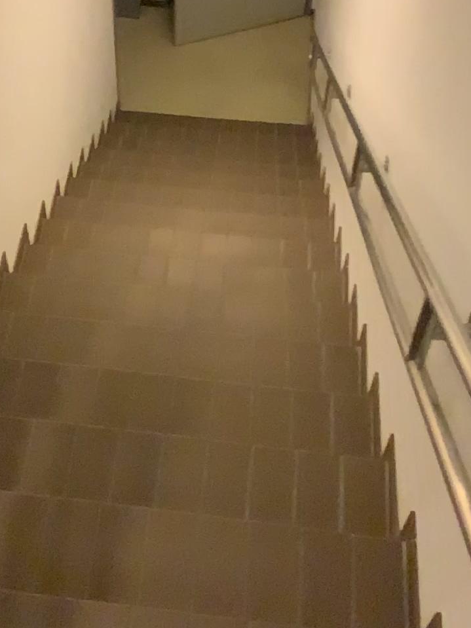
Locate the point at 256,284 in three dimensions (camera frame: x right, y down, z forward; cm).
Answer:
(7, -10, 357)

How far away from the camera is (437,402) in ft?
6.26

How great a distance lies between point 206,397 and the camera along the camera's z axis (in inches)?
111

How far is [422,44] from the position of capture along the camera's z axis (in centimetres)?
256

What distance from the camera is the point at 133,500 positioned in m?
2.32

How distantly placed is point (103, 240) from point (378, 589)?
207 cm

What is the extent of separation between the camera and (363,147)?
3.31 metres

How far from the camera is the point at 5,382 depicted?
276 centimetres

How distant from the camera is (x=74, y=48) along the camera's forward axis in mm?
4531

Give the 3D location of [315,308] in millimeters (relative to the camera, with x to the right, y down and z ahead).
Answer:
(258, -17, 3432)

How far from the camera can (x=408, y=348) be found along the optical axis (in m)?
2.34

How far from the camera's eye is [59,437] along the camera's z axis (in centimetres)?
256

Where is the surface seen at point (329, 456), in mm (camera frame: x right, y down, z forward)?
(229, 348, 2615)
